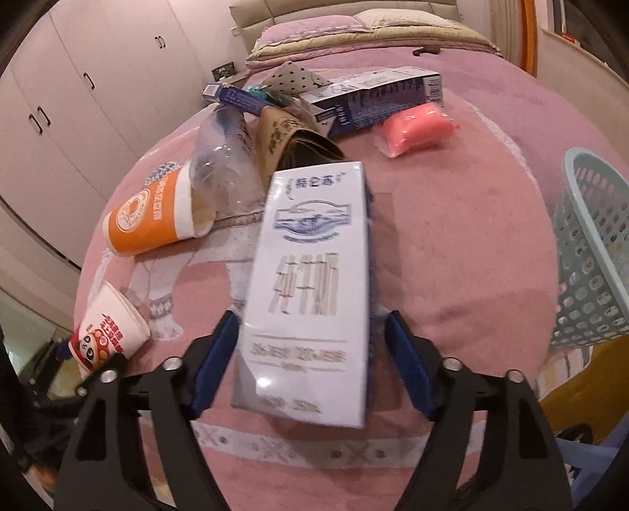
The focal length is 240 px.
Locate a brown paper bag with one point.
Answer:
(291, 142)

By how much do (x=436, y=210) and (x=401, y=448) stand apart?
0.144m

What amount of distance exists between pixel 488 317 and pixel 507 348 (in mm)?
23

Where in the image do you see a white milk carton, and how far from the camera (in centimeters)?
(310, 283), 10.6 centimeters

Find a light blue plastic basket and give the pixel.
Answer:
(590, 251)

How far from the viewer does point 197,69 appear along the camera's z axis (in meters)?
1.516

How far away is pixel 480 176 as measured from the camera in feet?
0.488

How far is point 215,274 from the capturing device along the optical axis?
0.553 feet

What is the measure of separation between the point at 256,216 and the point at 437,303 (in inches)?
5.59

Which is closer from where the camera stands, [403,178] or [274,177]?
[274,177]

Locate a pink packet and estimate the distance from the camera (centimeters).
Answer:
[416,128], 16.0 centimeters

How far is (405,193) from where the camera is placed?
158 mm

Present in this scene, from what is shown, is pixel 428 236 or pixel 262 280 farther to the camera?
pixel 428 236

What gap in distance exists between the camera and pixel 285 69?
0.552ft

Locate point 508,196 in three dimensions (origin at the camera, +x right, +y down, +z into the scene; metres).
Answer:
(0.147, -0.044, 0.135)

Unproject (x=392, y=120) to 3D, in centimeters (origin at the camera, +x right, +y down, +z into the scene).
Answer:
(6.7, -11.6, 17.7)

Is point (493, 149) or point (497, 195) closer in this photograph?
point (497, 195)

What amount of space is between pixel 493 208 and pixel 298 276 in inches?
5.57

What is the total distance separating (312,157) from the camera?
0.161 meters

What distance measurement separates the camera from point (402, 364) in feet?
0.284

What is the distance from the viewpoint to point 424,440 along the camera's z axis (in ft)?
0.277
